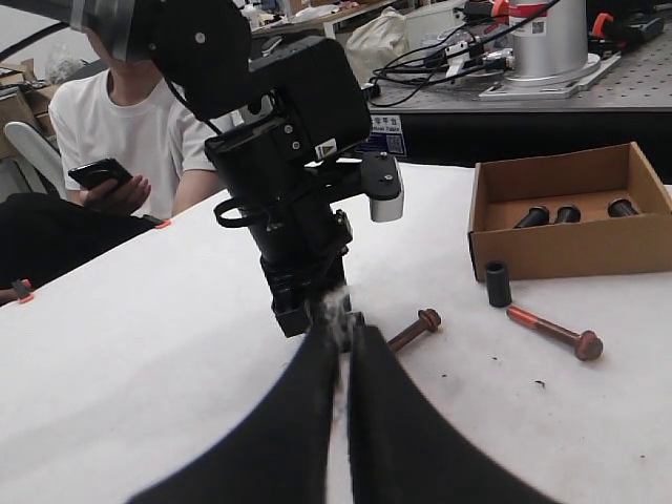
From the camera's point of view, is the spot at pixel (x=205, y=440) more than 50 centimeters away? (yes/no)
no
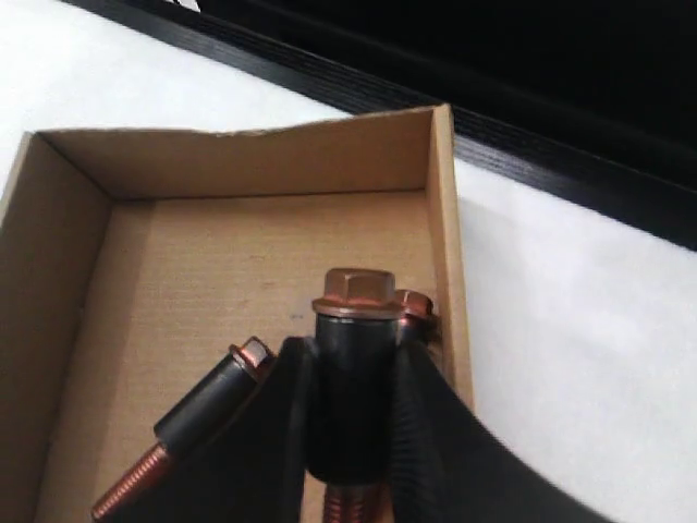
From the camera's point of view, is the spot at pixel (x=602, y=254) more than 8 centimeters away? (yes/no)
yes
